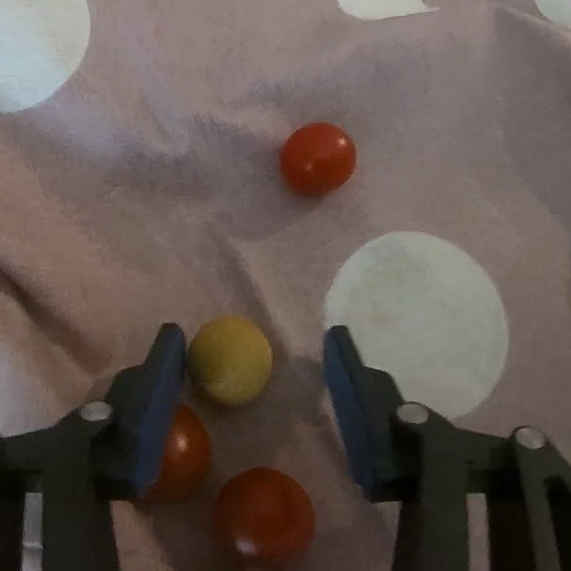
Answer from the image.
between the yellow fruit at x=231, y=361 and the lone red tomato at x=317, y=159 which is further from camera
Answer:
the lone red tomato
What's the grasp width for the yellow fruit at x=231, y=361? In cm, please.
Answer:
2.7 cm
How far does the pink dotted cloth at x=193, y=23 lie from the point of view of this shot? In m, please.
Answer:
0.146 m
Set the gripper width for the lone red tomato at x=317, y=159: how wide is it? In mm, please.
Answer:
31 mm
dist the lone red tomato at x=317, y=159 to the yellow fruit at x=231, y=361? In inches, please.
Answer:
3.1 in
